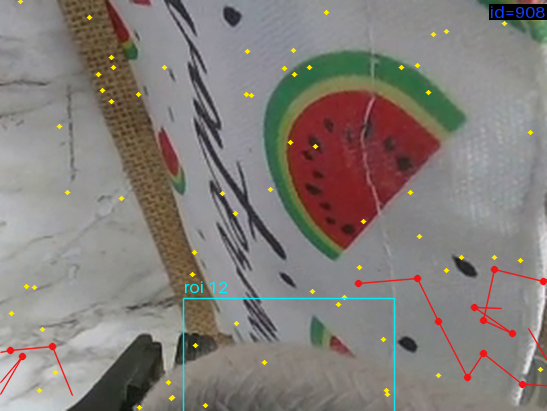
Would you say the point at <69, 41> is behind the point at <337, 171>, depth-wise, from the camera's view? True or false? true
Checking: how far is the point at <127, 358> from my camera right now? The photo places the point at <127, 358> at a depth of 12.0 cm.
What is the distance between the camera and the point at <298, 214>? The distance between the lens and the point at <298, 214> is 13.3 cm.
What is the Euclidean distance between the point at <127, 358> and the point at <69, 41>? The actual distance between the point at <127, 358> and the point at <69, 41> is close to 11.9 cm.
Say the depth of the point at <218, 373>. The photo places the point at <218, 373> at a depth of 8.2 cm.
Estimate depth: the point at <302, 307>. The z-distance from the camera to the point at <302, 307> is 15.6 cm.
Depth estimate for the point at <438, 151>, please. The range from the camera to the point at <438, 151> is 9.6 cm.
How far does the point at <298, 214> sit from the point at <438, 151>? A straight line from the point at <438, 151> to the point at <298, 214> would be 4.2 cm long.
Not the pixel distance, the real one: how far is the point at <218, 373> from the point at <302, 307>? Between the point at <218, 373> and the point at <302, 307>, the distance is 7.5 cm.
